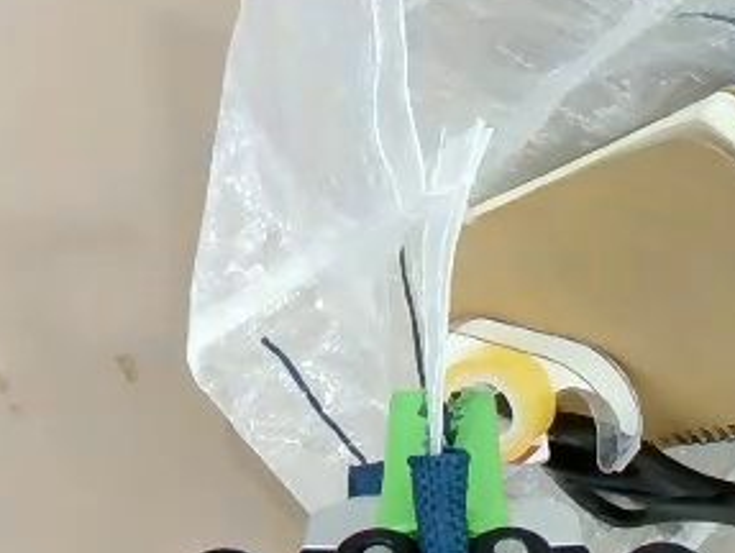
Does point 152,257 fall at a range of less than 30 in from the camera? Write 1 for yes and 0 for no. 1
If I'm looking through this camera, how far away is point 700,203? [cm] about 20.8 cm
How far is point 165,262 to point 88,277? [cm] about 3.5 cm
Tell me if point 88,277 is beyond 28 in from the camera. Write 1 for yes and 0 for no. 0
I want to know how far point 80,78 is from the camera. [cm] about 39.2 cm
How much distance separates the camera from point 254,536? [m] about 0.401 m
